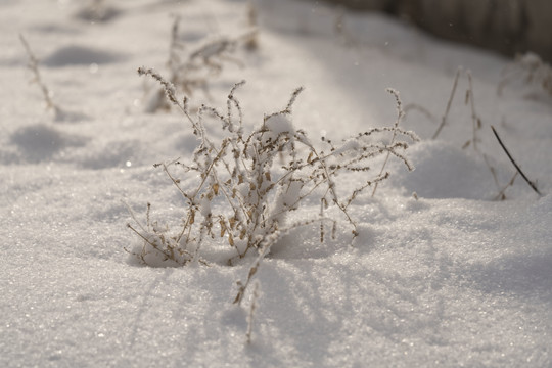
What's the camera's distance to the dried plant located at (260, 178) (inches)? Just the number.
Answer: 32.8
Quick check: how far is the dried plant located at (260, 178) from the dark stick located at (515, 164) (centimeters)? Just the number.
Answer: 24.6
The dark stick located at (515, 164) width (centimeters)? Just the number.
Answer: 0.3
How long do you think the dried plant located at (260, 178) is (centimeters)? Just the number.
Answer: 26.7
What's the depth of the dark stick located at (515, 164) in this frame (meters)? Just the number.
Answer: 0.894
